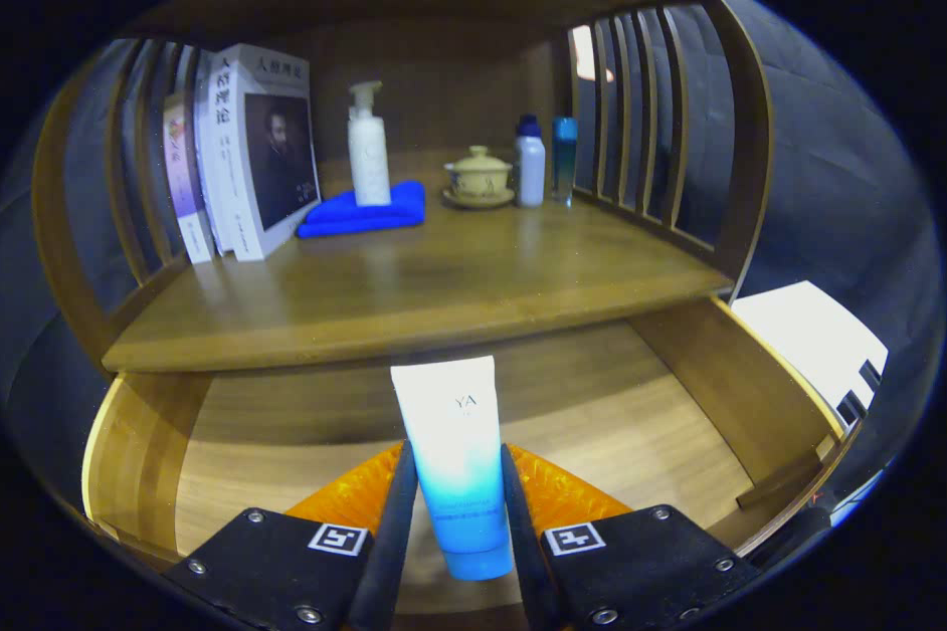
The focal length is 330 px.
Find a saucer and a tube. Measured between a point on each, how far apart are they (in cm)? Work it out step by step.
Saucer: at (476, 203), depth ≈ 35.2 cm
Tube: at (444, 391), depth ≈ 12.2 cm
Gap in the image plane ≈ 17.6 cm
Depth gap = 35.2 − 12.2 = 23.0 cm
Straight-line distance = √(gap in the image plane² + depth gap²) = √(17.6² + 23.0²) = 29.0 cm
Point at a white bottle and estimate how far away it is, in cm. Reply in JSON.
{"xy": [369, 163], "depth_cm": 32.4}
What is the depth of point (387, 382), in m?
0.29
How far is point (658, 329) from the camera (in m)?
0.29
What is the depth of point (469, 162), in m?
0.34
